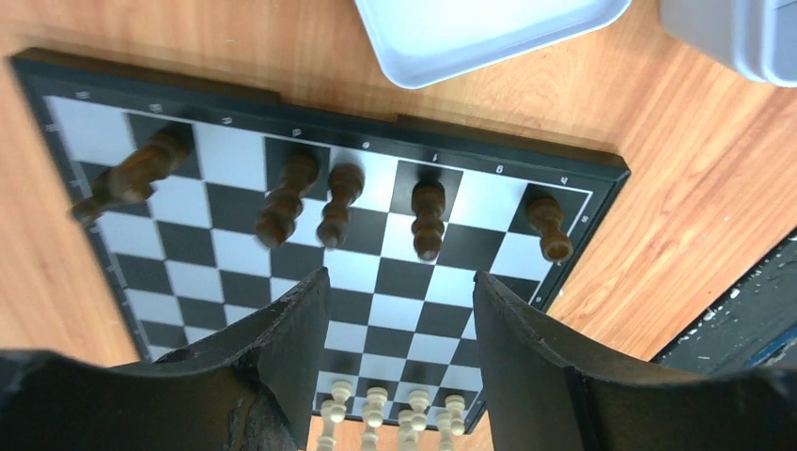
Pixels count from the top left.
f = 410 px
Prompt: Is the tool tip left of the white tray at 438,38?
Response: yep

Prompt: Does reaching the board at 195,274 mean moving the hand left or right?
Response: left

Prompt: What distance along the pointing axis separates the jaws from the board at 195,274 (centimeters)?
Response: 5.4

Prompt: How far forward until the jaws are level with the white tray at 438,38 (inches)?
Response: 3.5

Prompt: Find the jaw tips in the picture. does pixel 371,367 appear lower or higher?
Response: lower

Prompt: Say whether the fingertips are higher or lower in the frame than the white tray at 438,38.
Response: lower

